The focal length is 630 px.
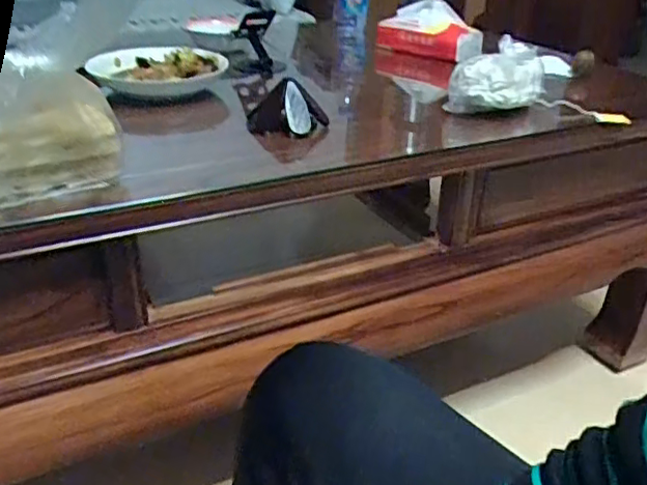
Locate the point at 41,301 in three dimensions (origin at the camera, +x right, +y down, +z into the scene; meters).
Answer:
(-0.279, 0.058, 0.628)

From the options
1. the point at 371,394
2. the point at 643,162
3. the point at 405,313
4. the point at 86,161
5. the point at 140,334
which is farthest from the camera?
the point at 643,162

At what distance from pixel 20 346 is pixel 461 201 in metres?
0.567

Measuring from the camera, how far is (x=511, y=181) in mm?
877

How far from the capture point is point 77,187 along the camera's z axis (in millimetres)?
616

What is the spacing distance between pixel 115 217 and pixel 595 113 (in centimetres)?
65.3

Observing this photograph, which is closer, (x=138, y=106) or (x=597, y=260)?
(x=138, y=106)

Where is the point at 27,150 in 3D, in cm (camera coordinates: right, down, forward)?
(-27.2, -8.4, 58.2)

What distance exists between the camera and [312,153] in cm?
78.3

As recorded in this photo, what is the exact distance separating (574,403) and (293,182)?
0.817m

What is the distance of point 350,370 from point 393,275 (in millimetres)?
391

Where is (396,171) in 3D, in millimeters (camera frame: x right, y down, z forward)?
(86, -83, 744)

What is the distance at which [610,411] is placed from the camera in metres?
1.217

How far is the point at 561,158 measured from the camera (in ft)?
2.929

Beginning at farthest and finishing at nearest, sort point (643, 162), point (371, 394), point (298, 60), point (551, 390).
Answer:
point (298, 60)
point (551, 390)
point (643, 162)
point (371, 394)

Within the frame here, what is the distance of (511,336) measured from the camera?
1235mm

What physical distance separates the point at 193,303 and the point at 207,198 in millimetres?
148

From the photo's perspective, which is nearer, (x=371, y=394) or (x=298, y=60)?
(x=371, y=394)

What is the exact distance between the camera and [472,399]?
1201mm

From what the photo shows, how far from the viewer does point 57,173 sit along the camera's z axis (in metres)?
0.602

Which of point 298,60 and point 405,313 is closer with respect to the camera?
point 405,313

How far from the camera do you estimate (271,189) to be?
0.670 m
